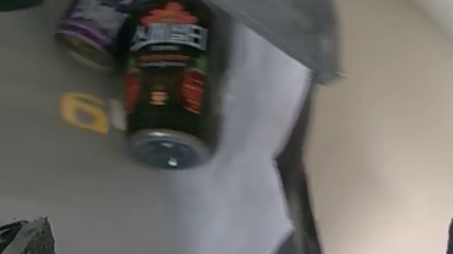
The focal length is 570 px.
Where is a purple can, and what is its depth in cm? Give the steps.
Location: (92, 23)
Edge pixels: (71, 8), (121, 27)
Size in pixels = sqrt((121 - 71)^2 + (27 - 8)^2) = 53 px
True size ≈ 4.4 cm
Depth = focal length * true size / size in pixels = 570 * 4.4 / 53 = 47.3 cm
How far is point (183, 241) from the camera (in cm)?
41.7
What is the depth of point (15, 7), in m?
0.21
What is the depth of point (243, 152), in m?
0.44
